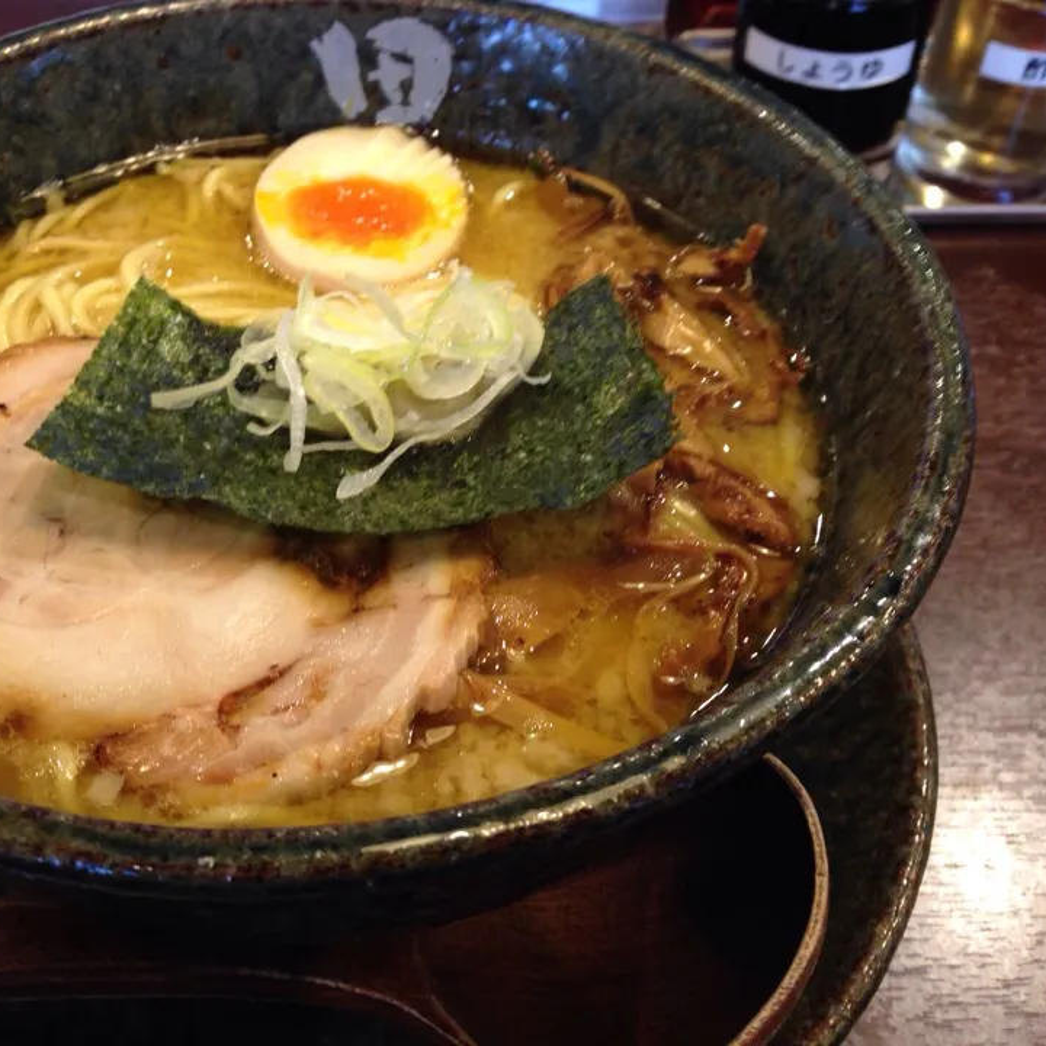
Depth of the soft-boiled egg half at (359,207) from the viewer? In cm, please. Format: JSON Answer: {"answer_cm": 34.5}
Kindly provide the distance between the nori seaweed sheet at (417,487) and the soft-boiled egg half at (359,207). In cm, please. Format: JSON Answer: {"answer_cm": 8.6}
